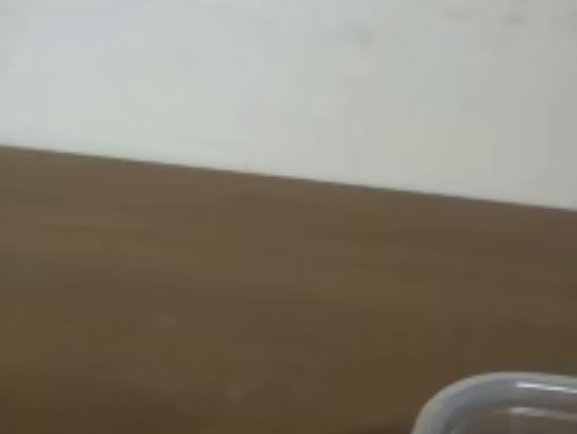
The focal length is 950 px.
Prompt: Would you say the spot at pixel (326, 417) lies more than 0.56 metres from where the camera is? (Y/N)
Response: N.

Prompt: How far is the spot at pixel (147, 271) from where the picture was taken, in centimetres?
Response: I'd estimate 52.0 centimetres.

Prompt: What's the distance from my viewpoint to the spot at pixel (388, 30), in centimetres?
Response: Maybe 59.9 centimetres.

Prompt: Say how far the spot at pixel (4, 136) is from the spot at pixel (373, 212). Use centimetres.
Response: My estimate is 27.4 centimetres.

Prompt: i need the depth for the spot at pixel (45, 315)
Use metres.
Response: Depth: 0.472 metres.

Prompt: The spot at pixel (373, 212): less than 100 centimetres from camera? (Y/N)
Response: Y.

